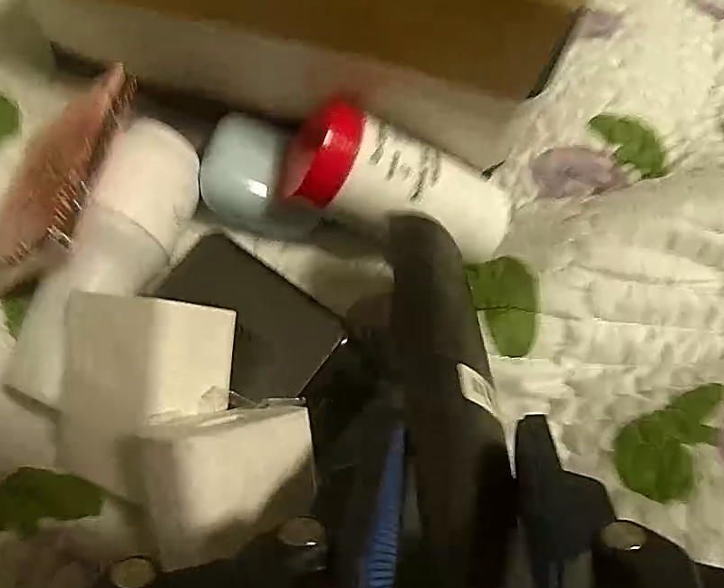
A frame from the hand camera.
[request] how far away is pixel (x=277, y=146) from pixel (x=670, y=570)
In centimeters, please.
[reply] 17.7
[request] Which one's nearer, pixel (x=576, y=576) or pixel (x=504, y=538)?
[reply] pixel (x=576, y=576)
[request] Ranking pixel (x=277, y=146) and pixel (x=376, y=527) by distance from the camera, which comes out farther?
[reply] pixel (x=277, y=146)
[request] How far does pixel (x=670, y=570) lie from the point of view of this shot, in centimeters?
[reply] 6.2
